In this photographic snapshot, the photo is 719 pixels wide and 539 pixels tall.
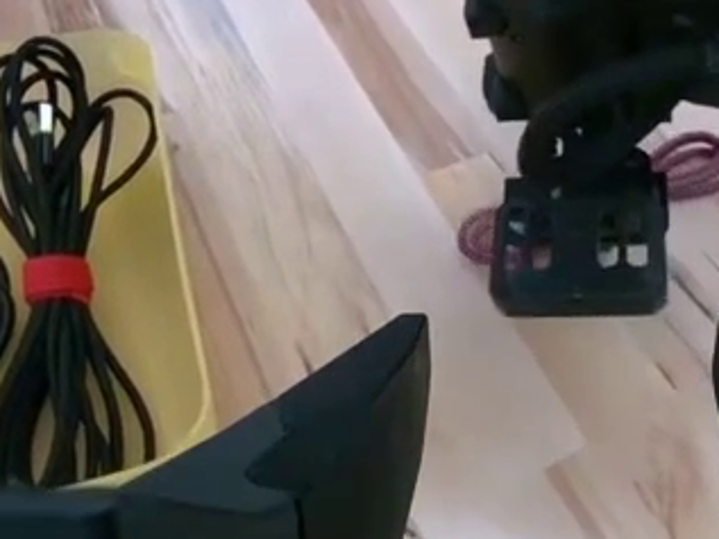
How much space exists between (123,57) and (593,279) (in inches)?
8.99

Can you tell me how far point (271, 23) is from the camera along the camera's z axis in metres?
0.415

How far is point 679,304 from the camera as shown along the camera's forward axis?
303 millimetres

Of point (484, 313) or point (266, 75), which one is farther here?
point (266, 75)

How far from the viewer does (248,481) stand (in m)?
0.064

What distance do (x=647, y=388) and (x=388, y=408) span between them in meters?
0.229

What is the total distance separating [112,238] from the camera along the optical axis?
0.331 m

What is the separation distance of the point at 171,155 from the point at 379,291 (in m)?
0.122

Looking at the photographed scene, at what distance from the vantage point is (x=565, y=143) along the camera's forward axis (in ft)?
0.792

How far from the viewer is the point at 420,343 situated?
0.330 ft

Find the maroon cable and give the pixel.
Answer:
(690, 159)

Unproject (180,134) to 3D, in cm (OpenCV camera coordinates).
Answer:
(-8.2, -6.5, 36.8)

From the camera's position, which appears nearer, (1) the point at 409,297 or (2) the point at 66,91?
(1) the point at 409,297

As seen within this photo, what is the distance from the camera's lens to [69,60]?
309 millimetres

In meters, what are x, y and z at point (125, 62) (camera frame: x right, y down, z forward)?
(-0.099, -0.090, 0.338)

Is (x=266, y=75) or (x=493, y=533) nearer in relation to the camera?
(x=493, y=533)

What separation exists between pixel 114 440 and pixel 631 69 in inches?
8.42

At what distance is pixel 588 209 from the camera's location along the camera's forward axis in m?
0.231
